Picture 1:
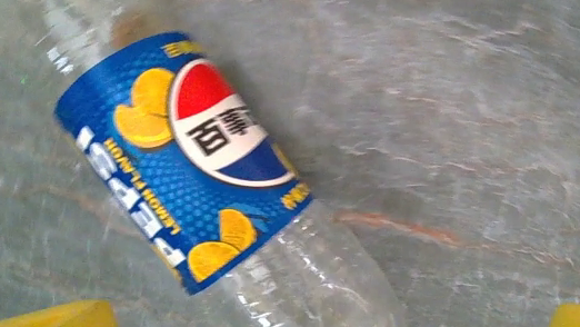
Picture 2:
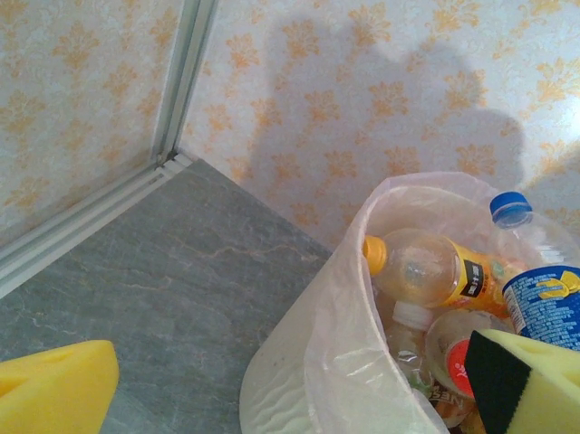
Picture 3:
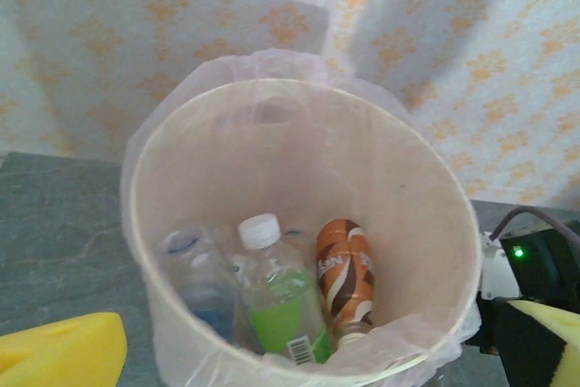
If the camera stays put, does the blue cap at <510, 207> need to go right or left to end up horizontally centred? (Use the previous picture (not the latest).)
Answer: left
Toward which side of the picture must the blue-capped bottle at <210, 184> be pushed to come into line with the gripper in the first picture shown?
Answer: right
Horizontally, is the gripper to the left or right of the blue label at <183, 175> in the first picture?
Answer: right
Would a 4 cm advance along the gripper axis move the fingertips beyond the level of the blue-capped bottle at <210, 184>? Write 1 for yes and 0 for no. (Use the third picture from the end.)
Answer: 0
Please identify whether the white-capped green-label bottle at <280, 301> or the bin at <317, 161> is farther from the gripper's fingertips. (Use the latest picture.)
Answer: bin
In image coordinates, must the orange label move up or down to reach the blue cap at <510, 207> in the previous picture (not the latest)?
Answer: up
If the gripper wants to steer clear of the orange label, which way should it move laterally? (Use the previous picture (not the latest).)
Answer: left
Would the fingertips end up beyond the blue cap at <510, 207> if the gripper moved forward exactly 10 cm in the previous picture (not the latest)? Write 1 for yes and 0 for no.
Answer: 0
